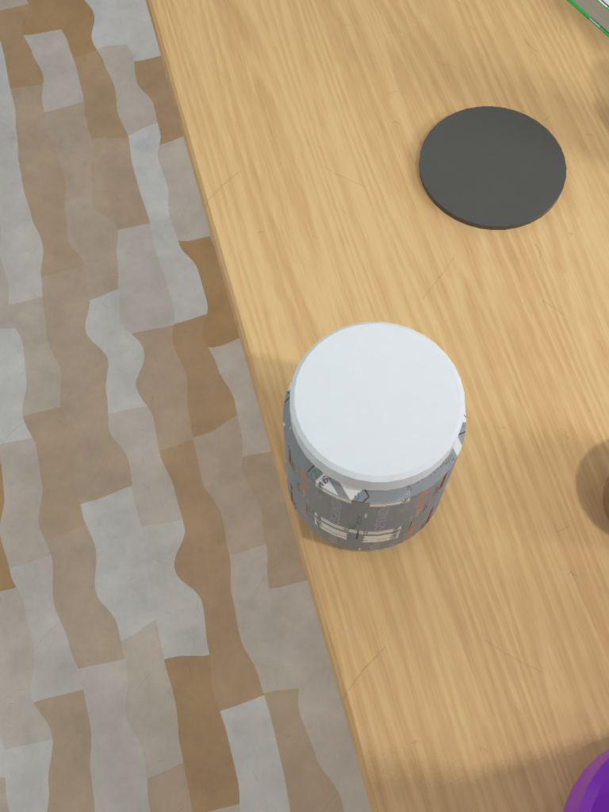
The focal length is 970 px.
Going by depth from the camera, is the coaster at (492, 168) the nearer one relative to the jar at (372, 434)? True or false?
false
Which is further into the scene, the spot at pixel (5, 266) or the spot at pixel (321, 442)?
the spot at pixel (5, 266)
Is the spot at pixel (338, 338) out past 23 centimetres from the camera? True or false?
true
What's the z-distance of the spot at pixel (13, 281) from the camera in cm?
131.9 centimetres
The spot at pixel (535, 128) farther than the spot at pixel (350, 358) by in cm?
17.1 centimetres
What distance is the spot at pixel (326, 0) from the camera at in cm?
63.2 centimetres
